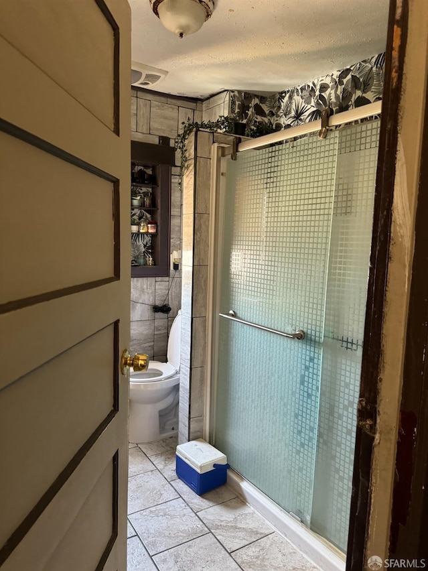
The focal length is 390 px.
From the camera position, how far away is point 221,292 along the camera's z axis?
231cm

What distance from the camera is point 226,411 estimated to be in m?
2.30

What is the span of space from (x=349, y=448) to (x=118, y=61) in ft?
5.20

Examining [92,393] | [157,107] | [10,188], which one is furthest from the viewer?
[157,107]

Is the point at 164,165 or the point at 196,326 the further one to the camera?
the point at 164,165

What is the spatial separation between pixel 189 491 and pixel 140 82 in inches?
98.1

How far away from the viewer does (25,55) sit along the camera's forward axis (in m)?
0.52

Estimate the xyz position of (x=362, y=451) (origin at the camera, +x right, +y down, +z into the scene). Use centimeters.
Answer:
(18, 21, 48)

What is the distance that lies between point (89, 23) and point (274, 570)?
1985 millimetres

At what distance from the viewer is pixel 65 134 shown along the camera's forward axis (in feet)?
2.05

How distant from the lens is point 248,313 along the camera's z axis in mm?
2119

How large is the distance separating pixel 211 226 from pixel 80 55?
1.59 metres

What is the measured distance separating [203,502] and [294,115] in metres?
2.37

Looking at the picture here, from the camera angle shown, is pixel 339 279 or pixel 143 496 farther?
pixel 143 496

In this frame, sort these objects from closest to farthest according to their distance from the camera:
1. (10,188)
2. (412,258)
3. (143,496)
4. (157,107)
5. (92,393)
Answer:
(412,258)
(10,188)
(92,393)
(143,496)
(157,107)

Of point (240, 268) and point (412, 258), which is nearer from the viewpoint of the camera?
point (412, 258)

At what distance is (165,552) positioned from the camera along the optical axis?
1710 millimetres

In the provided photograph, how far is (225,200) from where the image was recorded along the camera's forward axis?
2252 millimetres

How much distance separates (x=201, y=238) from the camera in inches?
88.8

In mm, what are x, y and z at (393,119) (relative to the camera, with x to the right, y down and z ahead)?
(200, -185, 431)

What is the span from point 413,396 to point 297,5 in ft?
5.73

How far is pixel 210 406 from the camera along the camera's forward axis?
2382 mm

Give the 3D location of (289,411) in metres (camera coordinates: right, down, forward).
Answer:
(0.36, 0.61, 1.88)
